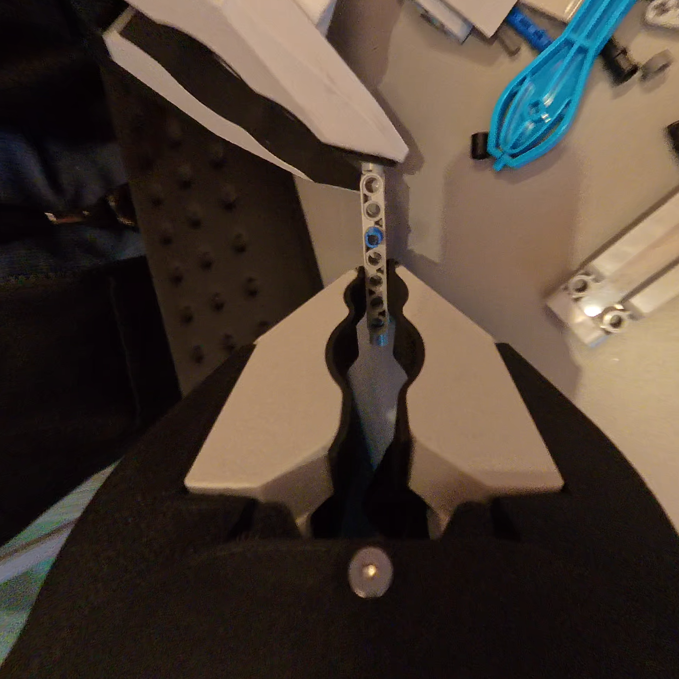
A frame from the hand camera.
The estimated distance from the blue pin at (374, 237) to the point at (306, 159) is 4.1 cm.
The point at (37, 475) and the point at (234, 85) are 22.2 cm apart.
Taking depth into account, the point at (162, 199) and the point at (622, 162) are 21.0 cm apart.
